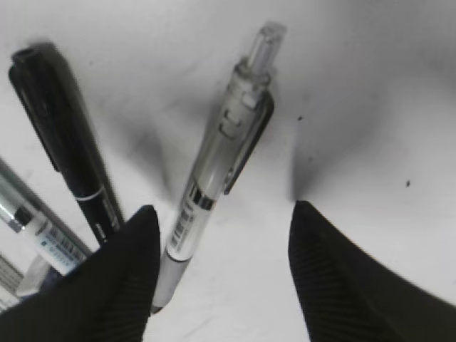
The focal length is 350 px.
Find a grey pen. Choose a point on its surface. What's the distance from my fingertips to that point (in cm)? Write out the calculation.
Where the fingertips would meet: at (225, 231), depth ≈ 12.1 cm
Grey pen: at (214, 171), depth ≈ 11.3 cm
Ahead = object depth - fingertip depth = 11.3 - 12.1 = -0.8 cm
Right of the fingertips ≈ -0.4 cm
Down from the fingertips ≈ -2.1 cm
Total distance = √(ahead² + right² + down²) = √((-0.8)² + (-0.4)² + (-2.1)²) = 2.3 cm
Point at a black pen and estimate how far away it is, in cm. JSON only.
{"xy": [68, 142], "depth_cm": 10.9}
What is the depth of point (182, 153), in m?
0.12
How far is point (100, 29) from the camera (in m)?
0.09
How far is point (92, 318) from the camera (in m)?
0.06
